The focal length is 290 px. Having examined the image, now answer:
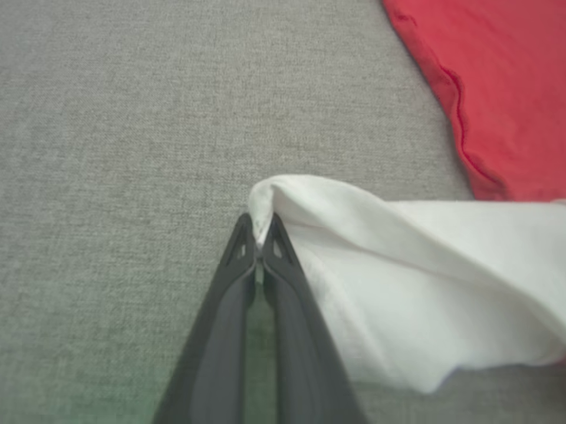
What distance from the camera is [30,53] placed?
0.136m

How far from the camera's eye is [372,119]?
0.449 feet

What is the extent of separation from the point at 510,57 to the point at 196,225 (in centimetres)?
19.2

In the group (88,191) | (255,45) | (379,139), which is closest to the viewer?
(88,191)

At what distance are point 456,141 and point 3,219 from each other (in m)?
0.189

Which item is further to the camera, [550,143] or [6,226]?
[550,143]

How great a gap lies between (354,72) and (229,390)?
0.152 meters

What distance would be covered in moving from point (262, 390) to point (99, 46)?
18.2 cm

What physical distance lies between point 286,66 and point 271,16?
5.0cm

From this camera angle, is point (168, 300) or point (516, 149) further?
point (516, 149)

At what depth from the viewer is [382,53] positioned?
6.38 inches

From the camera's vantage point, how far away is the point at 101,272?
0.092 metres

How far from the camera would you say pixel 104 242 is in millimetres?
96

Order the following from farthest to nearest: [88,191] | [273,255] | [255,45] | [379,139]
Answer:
[255,45]
[379,139]
[88,191]
[273,255]

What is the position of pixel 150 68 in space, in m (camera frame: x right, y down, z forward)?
(-0.067, -0.074, 0.137)

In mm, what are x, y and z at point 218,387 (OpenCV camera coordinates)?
(-12, 33, 53)

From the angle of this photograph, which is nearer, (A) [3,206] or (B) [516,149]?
(A) [3,206]

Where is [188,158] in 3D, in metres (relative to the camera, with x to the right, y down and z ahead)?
(-0.039, -0.023, 0.115)

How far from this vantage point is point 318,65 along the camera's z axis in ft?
0.494

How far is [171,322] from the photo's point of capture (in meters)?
0.090

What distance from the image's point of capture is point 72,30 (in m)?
0.148

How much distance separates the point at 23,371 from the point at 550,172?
207 millimetres

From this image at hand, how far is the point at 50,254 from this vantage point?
92mm
